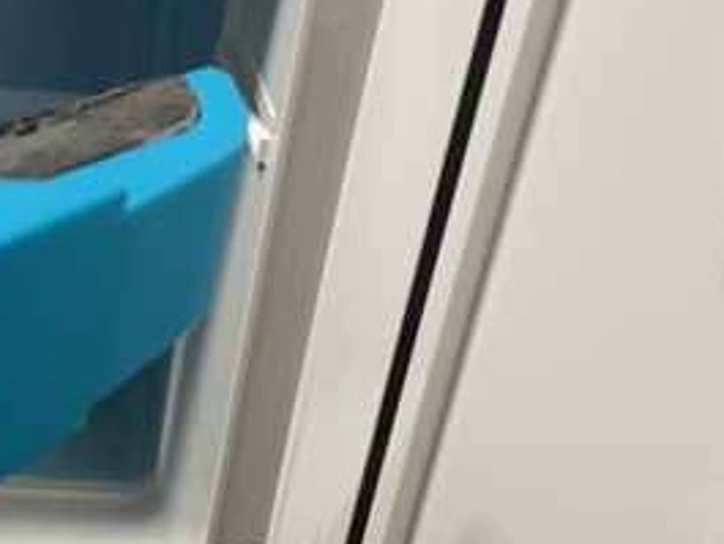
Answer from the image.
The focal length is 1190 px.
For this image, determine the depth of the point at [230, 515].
Roughly 12.0 in.
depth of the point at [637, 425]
Maybe 7.9 in.
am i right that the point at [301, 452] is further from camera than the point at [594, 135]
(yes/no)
yes
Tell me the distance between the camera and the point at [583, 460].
That's 8.4 in.
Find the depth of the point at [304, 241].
Its depth is about 10.5 in.
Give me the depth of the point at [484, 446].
9.3 in, roughly.
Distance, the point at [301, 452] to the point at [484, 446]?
My estimate is 2.4 in.
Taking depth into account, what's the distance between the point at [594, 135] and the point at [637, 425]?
My estimate is 1.8 in.
